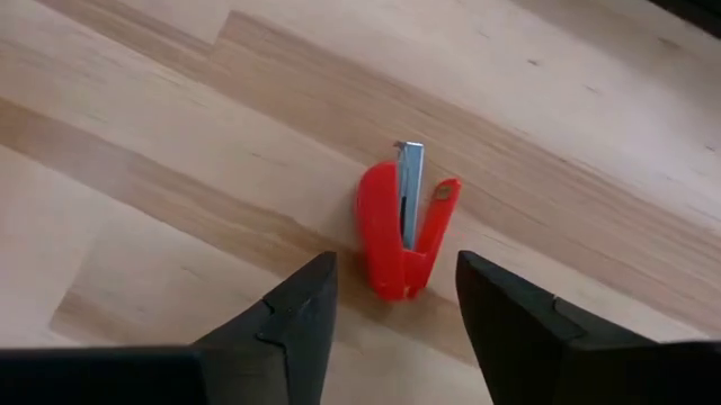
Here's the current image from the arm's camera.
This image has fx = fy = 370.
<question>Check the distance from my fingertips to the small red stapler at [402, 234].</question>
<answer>0.01 metres</answer>
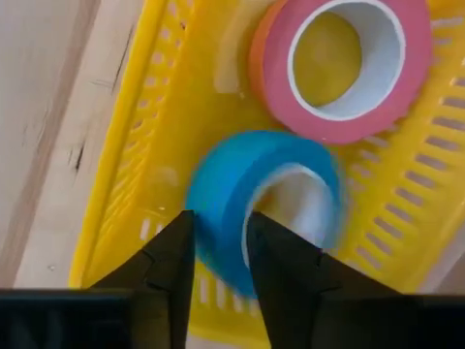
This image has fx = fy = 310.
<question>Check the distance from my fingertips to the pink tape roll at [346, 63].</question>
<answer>0.09 metres</answer>
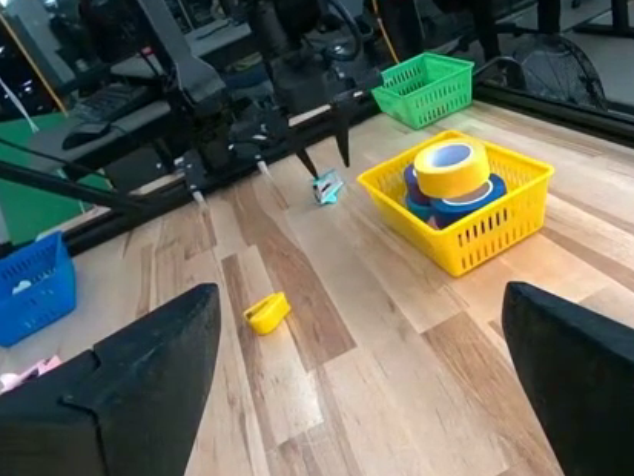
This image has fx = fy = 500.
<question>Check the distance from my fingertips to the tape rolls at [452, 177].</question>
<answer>0.31 metres</answer>
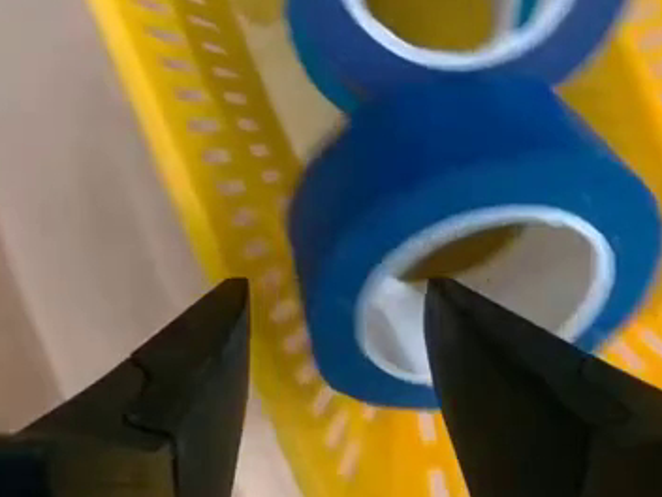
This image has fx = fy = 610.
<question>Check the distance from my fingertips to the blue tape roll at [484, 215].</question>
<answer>0.03 metres</answer>
